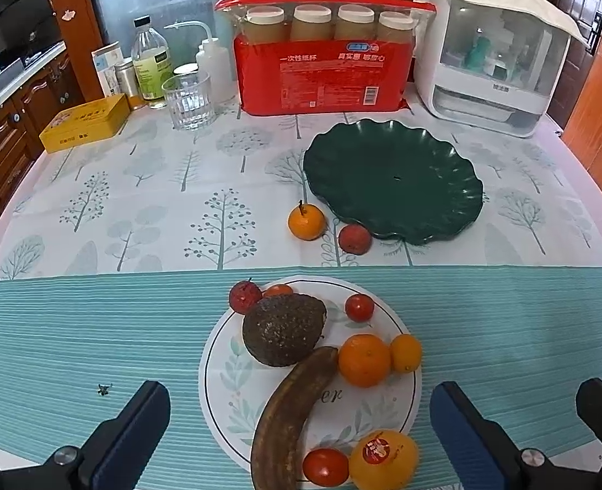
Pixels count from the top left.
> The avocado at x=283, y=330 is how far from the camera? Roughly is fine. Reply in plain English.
About 26 cm from the camera.
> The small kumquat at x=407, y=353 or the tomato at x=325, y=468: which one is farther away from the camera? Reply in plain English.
The more distant is the small kumquat.
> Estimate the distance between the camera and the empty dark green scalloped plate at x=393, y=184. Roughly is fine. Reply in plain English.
44 cm.
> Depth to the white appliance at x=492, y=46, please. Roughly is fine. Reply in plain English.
It's roughly 45 cm from the lens.
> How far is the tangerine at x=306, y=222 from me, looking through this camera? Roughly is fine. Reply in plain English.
36 cm.
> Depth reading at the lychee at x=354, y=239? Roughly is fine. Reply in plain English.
Depth: 35 cm.
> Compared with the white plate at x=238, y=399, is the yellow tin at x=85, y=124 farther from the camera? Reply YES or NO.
YES
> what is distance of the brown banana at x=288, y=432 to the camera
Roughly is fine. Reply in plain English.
It's 23 cm away.
